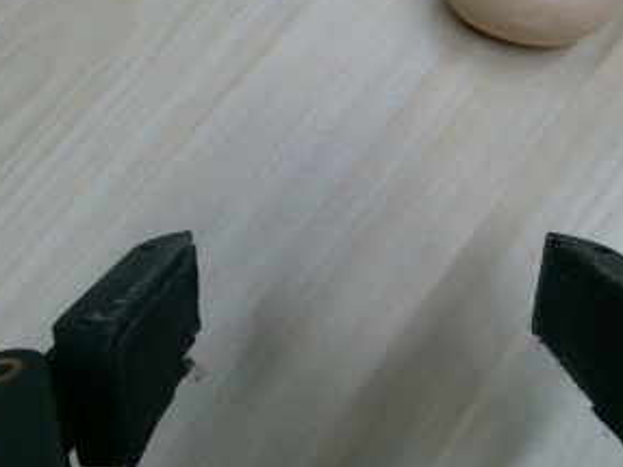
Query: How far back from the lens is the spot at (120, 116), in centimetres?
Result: 14.7 cm
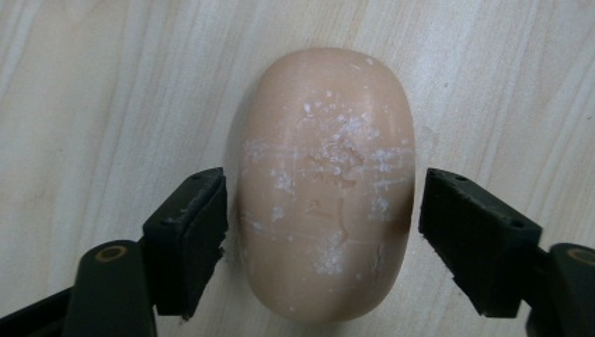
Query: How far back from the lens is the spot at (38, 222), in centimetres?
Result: 11.5 cm
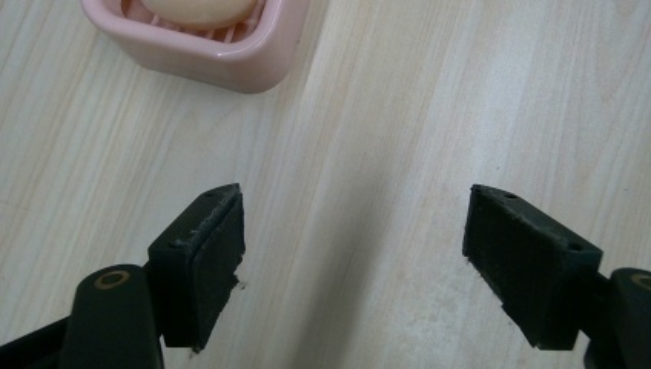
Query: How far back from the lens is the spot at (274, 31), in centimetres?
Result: 13.2 cm
